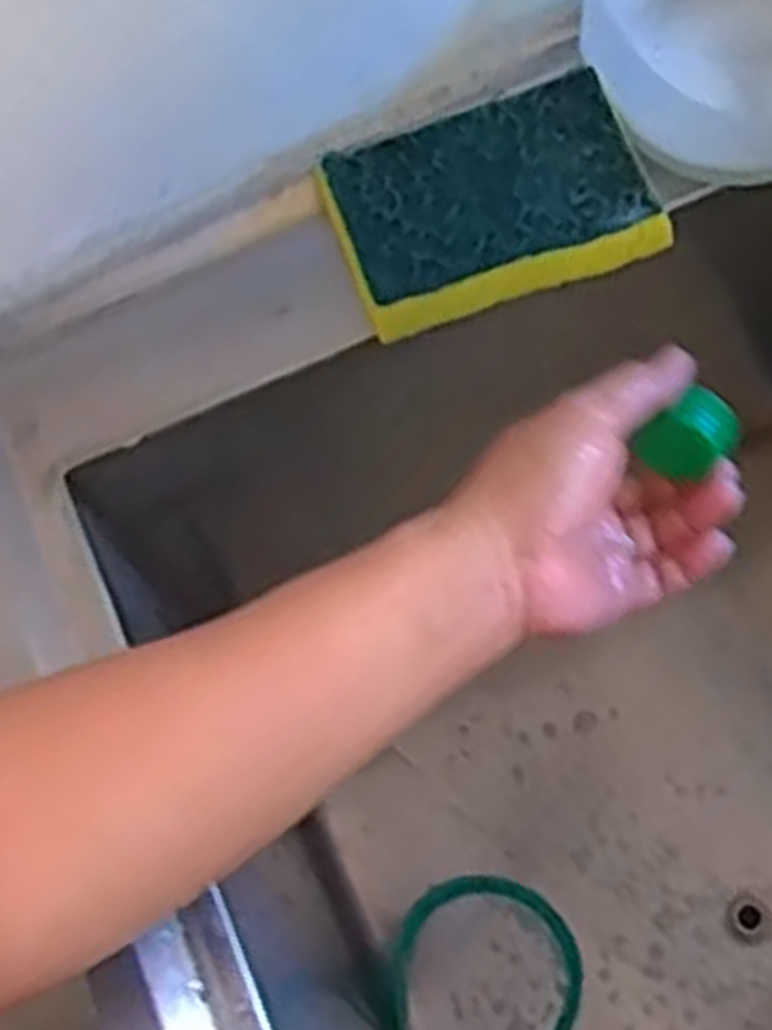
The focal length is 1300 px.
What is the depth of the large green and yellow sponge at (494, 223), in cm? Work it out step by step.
Edge pixels: (343, 257), (635, 157)
Actual size ≈ 14.5 cm
Size in pixels = √((635 − 343)² + (257 − 157)²) = 309 px
Depth = focal length × actual size ÷ size in pixels = 1300 × 14.5 ÷ 309 = 61.0 cm
